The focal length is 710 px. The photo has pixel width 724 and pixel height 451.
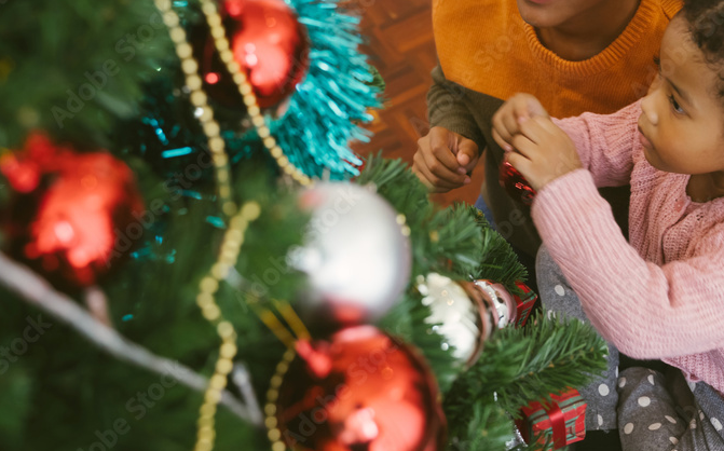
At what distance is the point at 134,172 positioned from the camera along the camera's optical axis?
36cm

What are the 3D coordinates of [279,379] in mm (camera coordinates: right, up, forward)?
(-42, -80, 370)

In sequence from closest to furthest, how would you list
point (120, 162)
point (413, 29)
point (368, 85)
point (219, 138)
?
point (120, 162), point (219, 138), point (368, 85), point (413, 29)

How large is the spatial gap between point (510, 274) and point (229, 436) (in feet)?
1.52

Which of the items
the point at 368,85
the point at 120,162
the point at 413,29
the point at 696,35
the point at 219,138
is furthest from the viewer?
the point at 413,29

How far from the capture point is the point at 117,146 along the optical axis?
425 millimetres

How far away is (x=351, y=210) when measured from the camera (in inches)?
14.7

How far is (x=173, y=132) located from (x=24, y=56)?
0.14 meters

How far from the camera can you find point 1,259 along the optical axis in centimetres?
27

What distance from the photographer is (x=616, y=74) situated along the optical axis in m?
0.99

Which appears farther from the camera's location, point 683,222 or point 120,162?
point 683,222

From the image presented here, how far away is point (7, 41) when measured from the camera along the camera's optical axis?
0.97 ft

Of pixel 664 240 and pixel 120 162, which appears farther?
pixel 664 240

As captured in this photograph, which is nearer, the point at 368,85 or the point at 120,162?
the point at 120,162

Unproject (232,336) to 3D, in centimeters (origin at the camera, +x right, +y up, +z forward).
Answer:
(-6, -5, 32)

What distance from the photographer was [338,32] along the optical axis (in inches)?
17.3

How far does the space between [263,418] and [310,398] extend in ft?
0.16

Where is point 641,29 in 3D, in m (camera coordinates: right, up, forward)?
(0.38, 0.27, 0.95)

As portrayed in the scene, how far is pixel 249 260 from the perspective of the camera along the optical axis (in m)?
0.31

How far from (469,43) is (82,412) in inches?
36.6

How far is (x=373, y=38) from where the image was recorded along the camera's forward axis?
1973 mm

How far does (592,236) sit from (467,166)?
378mm

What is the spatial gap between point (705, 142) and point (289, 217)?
58 cm
